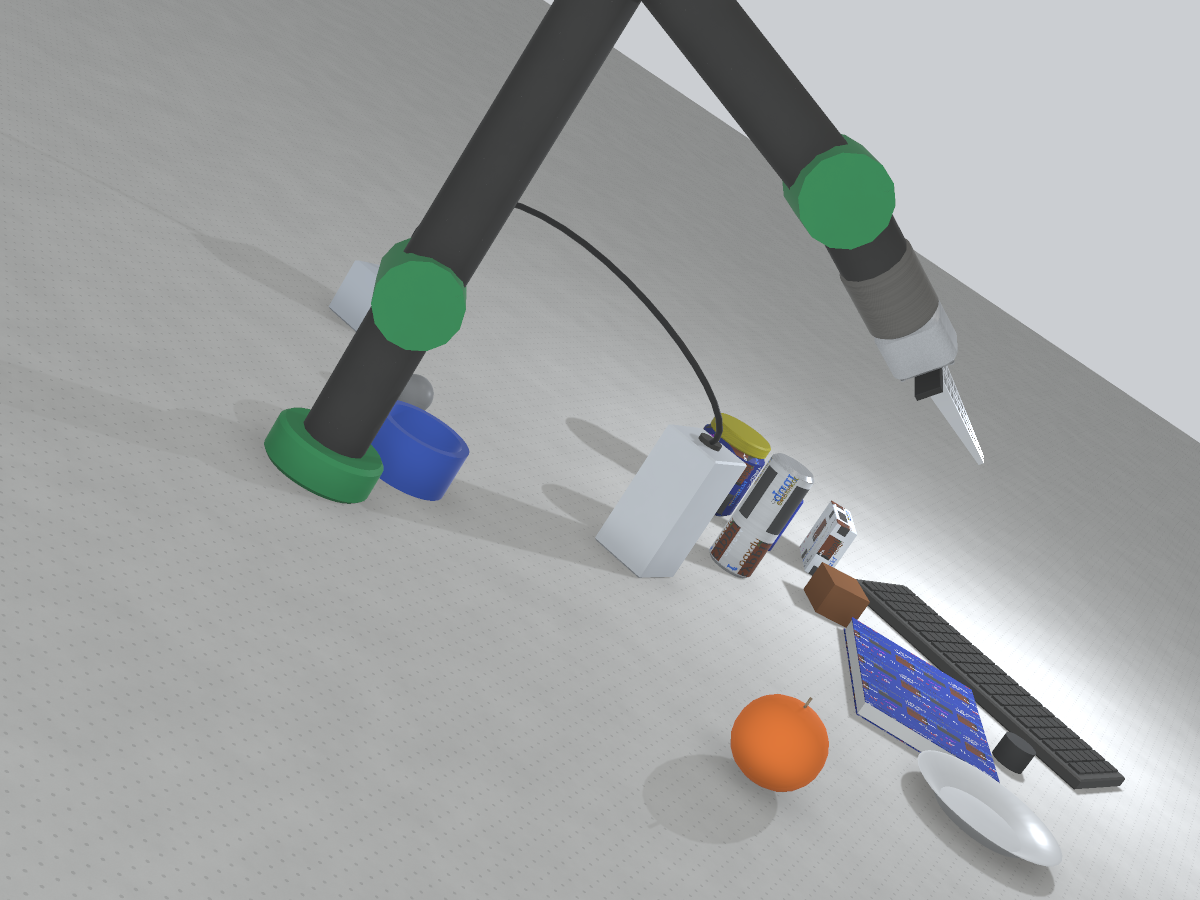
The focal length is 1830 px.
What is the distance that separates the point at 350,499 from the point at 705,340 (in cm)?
149.8

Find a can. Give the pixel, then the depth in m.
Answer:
(761, 515), 1.934 m

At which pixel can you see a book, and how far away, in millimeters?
(914,699), 1876 millimeters

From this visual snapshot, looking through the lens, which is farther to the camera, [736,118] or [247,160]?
[247,160]

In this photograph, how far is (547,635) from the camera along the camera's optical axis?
1.532 m

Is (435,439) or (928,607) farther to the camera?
(928,607)

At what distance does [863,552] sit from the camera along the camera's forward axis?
92.46 inches

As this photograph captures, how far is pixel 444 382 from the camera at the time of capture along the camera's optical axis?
6.513 ft

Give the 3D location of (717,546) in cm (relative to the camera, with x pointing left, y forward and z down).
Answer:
(-12.6, 196.1, 10.3)

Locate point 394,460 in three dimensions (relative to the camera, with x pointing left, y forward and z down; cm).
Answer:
(18.3, 162.5, 0.9)

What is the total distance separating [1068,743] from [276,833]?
4.022 feet

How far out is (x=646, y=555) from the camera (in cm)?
177.8

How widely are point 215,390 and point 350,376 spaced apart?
0.516 ft

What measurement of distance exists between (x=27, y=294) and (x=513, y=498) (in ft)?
1.632

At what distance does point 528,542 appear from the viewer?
1700mm

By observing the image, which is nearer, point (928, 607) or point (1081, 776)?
point (1081, 776)

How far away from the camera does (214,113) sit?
245.9 centimetres

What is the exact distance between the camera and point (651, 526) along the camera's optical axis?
1777 millimetres

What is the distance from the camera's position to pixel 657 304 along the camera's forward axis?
300.1 centimetres
